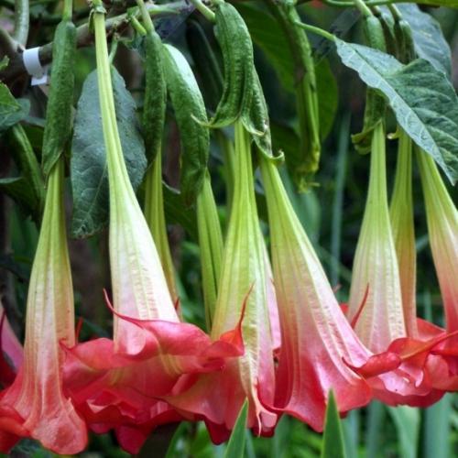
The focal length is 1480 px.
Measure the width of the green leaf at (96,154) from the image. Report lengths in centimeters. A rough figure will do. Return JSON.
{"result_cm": 4}
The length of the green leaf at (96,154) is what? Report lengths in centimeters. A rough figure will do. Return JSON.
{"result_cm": 10}
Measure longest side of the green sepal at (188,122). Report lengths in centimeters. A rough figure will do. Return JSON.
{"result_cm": 9}
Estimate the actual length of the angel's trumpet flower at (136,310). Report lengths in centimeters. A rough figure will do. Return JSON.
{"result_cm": 24}
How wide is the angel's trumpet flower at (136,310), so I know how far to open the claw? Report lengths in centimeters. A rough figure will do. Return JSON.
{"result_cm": 9}
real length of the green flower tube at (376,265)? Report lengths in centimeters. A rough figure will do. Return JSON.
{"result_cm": 15}
